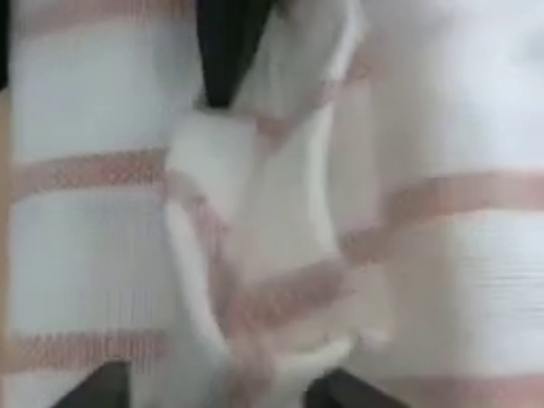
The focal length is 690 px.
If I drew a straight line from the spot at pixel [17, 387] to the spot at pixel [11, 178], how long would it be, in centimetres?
4.8cm
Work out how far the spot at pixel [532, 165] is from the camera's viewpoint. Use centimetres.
12.9cm
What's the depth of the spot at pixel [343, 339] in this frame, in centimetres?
11.4cm
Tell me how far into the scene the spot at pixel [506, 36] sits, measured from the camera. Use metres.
0.135m
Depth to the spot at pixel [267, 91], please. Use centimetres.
12.8cm
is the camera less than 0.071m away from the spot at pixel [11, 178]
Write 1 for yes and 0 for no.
0
